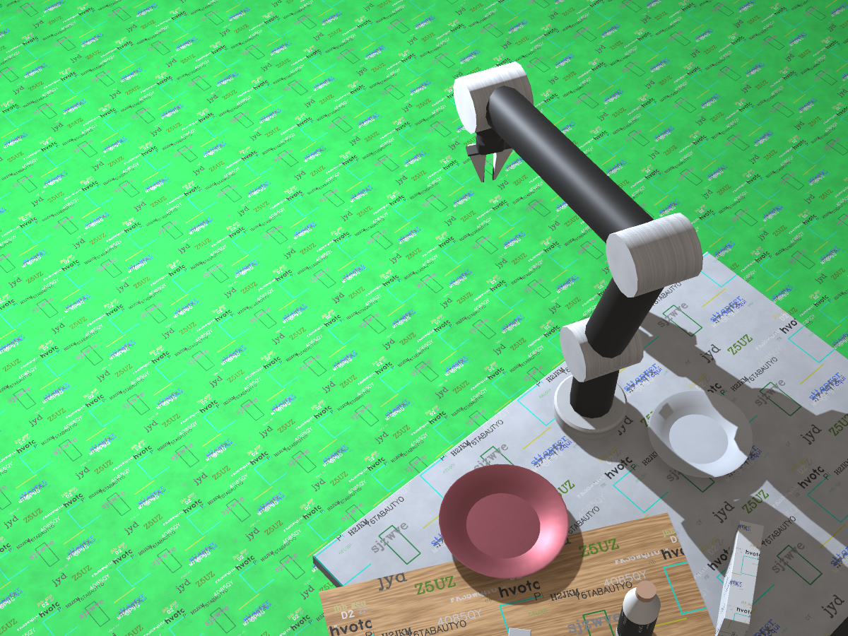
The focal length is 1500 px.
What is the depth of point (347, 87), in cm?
431.5
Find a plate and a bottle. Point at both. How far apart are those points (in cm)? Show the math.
Plate: at (504, 521), depth: about 249.2 cm
Bottle: at (639, 611), depth: about 227.1 cm
Offset in the image plane: about 22.0 cm
Depth offset = 249.2 - 227.1 = 22.1 cm
Distance = sqrt(offset in the image plane^2 + depth offset^2) = sqrt(22.0^2 + 22.1^2) = 31.2 cm
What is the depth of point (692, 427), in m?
2.610
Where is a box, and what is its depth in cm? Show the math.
Pixel: (740, 580)
Opposite edges: (724, 577), (755, 582)
Span in the image = sqrt((755 - 724)^2 + (582 - 577)^2) = 31 px
Actual span: about 4.9 cm
Distance from the camera = focal length * actual span / span in the image = 1500 * 4.9 / 31 = 237.1 cm
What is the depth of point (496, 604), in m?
2.405
